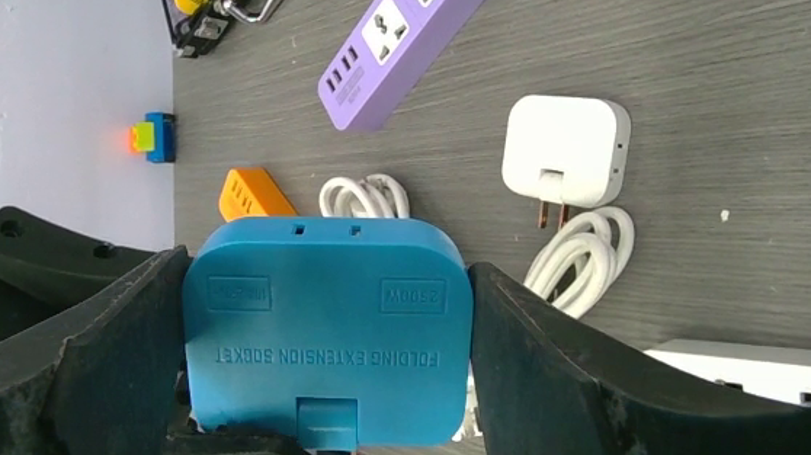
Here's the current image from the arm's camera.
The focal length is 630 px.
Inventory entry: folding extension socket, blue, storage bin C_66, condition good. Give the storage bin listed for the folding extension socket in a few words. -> Storage bin C_66
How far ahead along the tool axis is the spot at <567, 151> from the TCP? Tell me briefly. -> 150 millimeters from the fingertips.
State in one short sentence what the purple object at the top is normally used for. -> It is used to power or charge several electrical devices from one outlet.
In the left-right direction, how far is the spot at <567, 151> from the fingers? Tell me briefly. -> Should be 122 millimeters right.
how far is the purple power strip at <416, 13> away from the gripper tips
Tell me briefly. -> Roughly 284 millimeters.
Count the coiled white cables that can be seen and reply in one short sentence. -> There are two coiled white cables.
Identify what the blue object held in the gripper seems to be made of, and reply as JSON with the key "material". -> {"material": "plastic"}
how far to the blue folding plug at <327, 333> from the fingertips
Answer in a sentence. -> The fingertips are 16 millimeters from the blue folding plug at <327, 333>.
